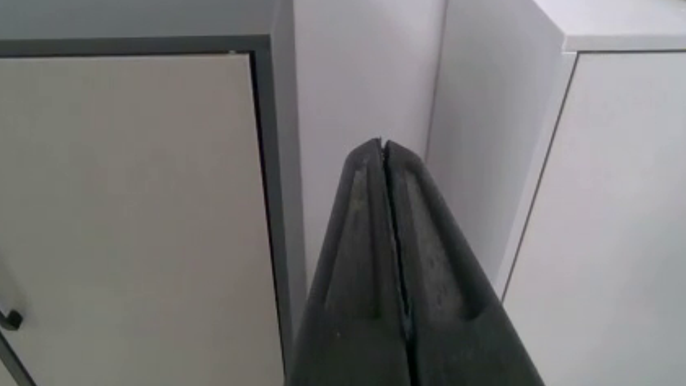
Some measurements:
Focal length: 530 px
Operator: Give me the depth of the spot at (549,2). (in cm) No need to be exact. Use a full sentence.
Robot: The camera sees the spot at (549,2) at a depth of 33 centimeters.
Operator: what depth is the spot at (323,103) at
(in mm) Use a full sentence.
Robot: Relative to the camera, the spot at (323,103) sits at a depth of 613 millimeters.
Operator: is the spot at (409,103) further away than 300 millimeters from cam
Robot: Yes
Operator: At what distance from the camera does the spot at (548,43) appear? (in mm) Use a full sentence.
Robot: The camera sees the spot at (548,43) at a depth of 311 millimeters.
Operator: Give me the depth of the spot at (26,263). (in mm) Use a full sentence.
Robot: The spot at (26,263) sits 383 millimeters from the camera.
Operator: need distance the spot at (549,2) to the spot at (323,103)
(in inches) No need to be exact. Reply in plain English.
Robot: Straight-line distance, the spot at (549,2) to the spot at (323,103): 13 inches.
